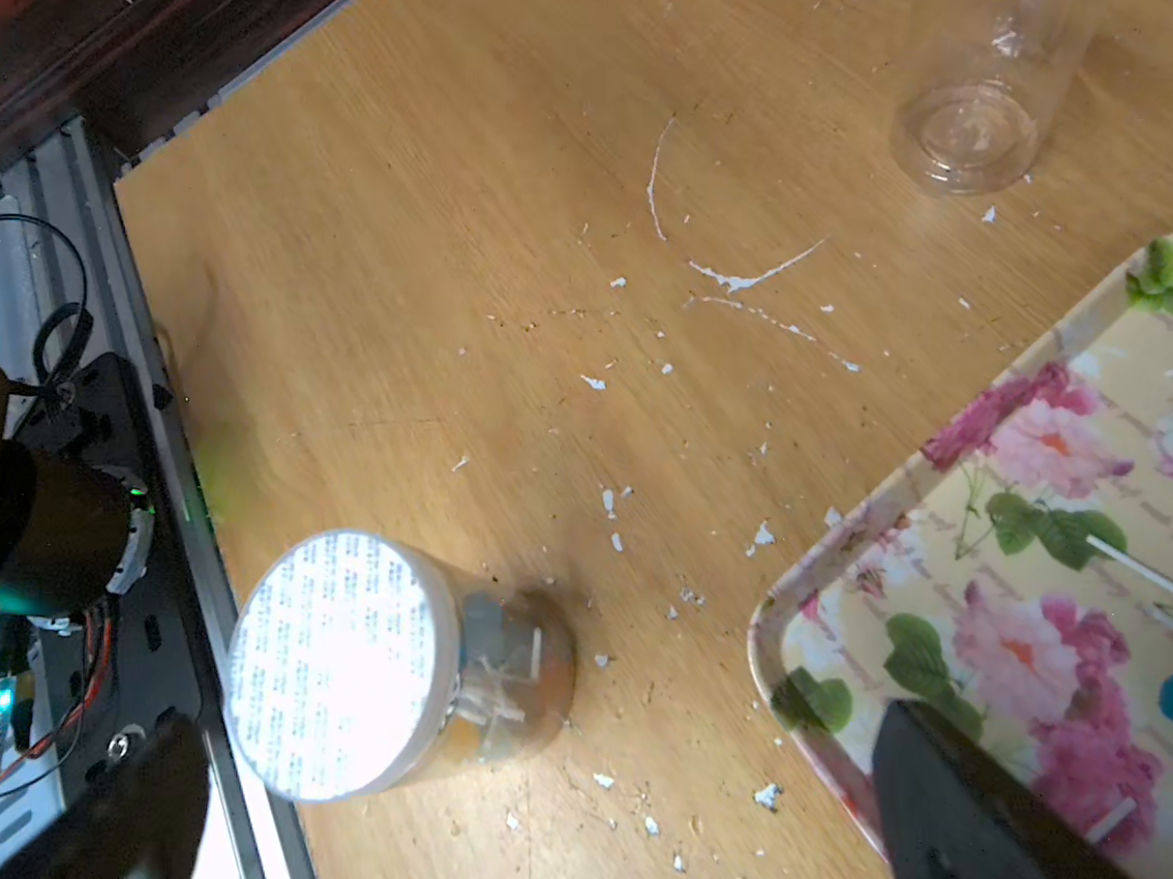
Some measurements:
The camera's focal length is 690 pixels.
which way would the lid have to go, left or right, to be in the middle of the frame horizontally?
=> right
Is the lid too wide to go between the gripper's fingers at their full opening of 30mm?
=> Yes.
